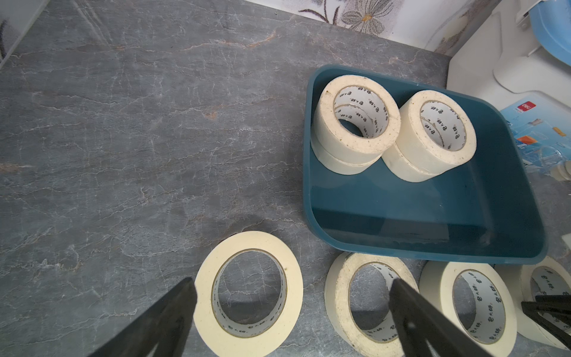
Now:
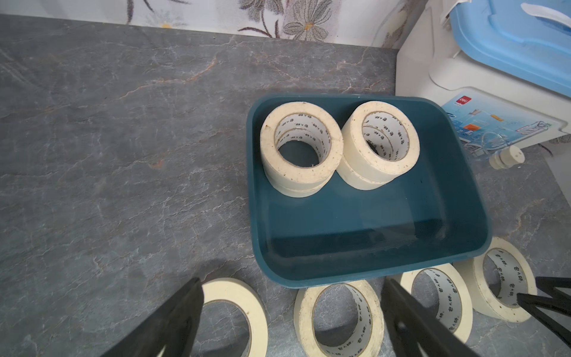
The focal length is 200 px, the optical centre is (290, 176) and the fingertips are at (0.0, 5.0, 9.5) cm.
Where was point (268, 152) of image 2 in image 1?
[326, 115]
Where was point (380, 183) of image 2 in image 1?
[429, 174]
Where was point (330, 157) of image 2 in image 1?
[386, 133]
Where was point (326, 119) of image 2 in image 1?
[386, 97]
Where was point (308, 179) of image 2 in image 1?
[363, 149]
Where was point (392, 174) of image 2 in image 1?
[447, 163]
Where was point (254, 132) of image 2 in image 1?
[314, 96]
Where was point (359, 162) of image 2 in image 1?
[412, 146]
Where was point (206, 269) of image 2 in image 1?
[244, 222]
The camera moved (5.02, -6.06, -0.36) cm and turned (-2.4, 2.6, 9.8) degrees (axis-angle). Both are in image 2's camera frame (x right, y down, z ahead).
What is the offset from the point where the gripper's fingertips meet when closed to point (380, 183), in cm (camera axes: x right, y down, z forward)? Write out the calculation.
Match in image 1: (429, 174)
Lens distortion: small
Without the rotation = (429, 174) rotated by (2.4, -2.6, -9.8) degrees = (413, 144)
Parallax in y = 144 − 183 = -39 px
Pixels from centre = 144 − 176 = -32 px
Depth = (focal length × move down − pixels from centre × move ahead) ÷ parallax = (200 × (-6.06) − (-32) × (-0.36)) ÷ (-39) = (-1212 − 11.52) ÷ (-39) = -1223.52 ÷ (-39) = 31.4 cm
Right of the camera = (x − centre x) × depth ÷ focal length = (380 − 290) × 31.4 ÷ 200 = 14.1 cm
Down from the camera = (y − centre y) × depth ÷ focal length = (183 − 176) × 31.4 ÷ 200 = 1.1 cm
Offset = (right, down, depth) − fingertips = (14.1, 1.1, 31.4) − (0.0, 5.0, 9.5) = (14.1, -3.9, 21.9) cm
Between the fingers? no
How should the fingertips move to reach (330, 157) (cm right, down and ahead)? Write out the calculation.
Match in image 1: (386, 133)
Lens distortion: small
Without the rotation = (386, 133) rotated by (2.4, -2.6, -9.8) degrees = (367, 110)
Parallax in y = 110 − 157 = -47 px
Pixels from centre = 110 − 176 = -66 px
Depth = (focal length × move down − pixels from centre × move ahead) ÷ parallax = (200 × (-6.06) − (-66) × (-0.36)) ÷ (-47) = (-1212 − 23.76) ÷ (-47) = -1235.76 ÷ (-47) = 26.3 cm
Right of the camera = (x − centre x) × depth ÷ focal length = (330 − 290) × 26.3 ÷ 200 = 5.3 cm
Down from the camera = (y − centre y) × depth ÷ focal length = (157 − 176) × 26.3 ÷ 200 = -2.5 cm
Offset = (right, down, depth) − fingertips = (5.3, -2.5, 26.3) − (0.0, 5.0, 9.5) = (5.3, -7.5, 16.8) cm
Between the fingers? no
